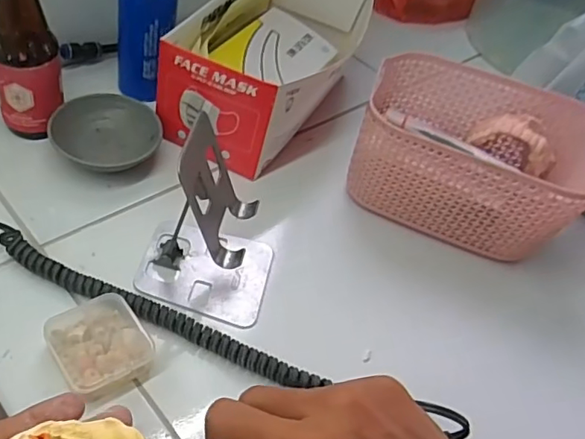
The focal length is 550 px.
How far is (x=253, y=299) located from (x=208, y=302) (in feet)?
0.10

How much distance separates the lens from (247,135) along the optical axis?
1.462ft

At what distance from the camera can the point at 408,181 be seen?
0.44m

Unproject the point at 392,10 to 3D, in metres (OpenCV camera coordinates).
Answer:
(0.102, -0.232, 0.703)

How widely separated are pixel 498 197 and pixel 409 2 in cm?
35.7

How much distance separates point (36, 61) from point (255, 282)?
0.23 m

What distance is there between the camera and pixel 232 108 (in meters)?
0.44

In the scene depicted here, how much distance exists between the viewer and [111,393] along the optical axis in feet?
1.02

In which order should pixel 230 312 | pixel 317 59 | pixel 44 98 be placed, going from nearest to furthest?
pixel 230 312 → pixel 44 98 → pixel 317 59

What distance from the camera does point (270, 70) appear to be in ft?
1.67

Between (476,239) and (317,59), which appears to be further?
(317,59)

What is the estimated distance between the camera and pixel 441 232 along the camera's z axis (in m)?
0.46

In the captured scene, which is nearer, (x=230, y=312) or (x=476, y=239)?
(x=230, y=312)

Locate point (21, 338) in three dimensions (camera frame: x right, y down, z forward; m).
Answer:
(-0.173, 0.075, 0.321)

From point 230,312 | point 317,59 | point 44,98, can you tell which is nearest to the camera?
point 230,312

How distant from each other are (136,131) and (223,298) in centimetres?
17.0

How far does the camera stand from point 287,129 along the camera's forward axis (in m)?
0.46

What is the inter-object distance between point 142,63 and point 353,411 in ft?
1.17

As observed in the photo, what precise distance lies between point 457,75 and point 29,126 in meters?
0.35

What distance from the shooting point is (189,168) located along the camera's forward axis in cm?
31.6

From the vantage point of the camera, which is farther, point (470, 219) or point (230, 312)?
point (470, 219)

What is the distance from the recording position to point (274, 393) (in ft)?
0.91

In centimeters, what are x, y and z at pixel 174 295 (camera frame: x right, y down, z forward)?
(-8.4, 5.3, 37.5)
